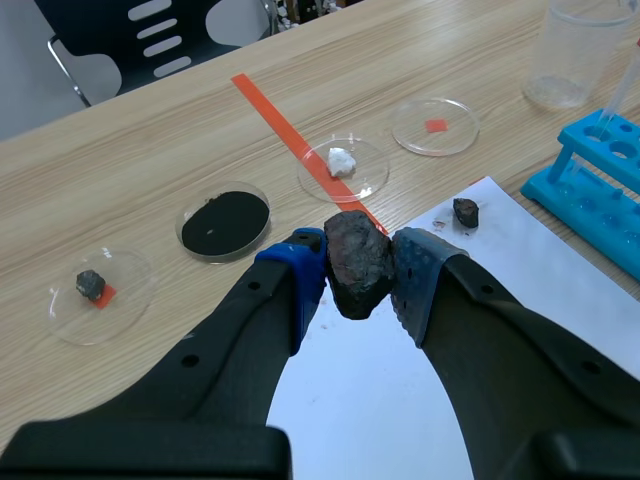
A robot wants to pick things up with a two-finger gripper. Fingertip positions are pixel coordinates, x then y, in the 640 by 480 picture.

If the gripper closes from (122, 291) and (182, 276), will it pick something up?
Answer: No

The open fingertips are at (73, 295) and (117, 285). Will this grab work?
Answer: Yes

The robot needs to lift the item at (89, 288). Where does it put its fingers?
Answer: [[73, 295], [117, 286]]

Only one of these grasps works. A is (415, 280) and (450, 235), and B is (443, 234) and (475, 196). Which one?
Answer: B

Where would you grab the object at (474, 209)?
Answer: [[442, 231], [482, 203]]

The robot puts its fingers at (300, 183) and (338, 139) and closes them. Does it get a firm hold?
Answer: No

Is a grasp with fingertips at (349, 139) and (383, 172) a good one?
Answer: No

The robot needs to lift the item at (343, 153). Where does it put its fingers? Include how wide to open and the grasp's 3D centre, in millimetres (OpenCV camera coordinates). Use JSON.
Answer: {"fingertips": [[318, 168], [366, 164]], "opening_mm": 48, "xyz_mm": [19, -80, 388]}

